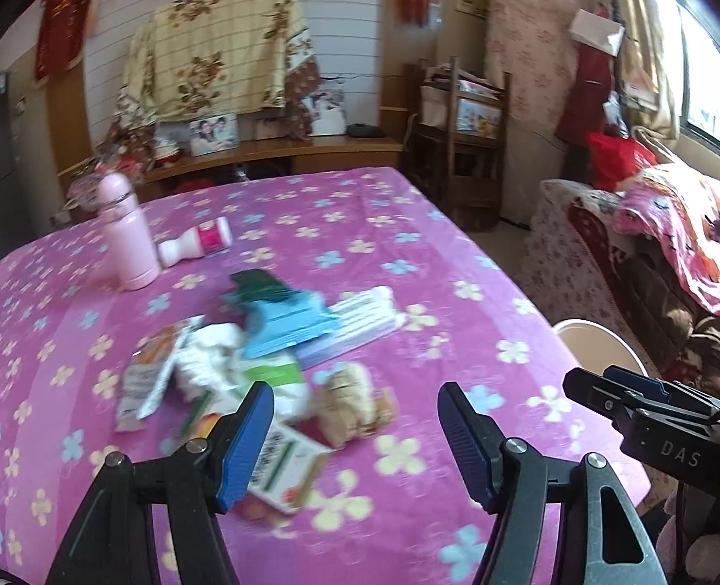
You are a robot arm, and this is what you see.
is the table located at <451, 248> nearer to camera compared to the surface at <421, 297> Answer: nope
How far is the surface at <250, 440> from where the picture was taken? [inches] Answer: ~3.4 inches
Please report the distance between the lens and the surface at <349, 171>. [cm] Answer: ~75.9 centimetres
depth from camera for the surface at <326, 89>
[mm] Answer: ~1385 millimetres
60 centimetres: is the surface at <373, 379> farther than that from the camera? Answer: nope
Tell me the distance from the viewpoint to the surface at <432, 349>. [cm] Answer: ~28.6 centimetres
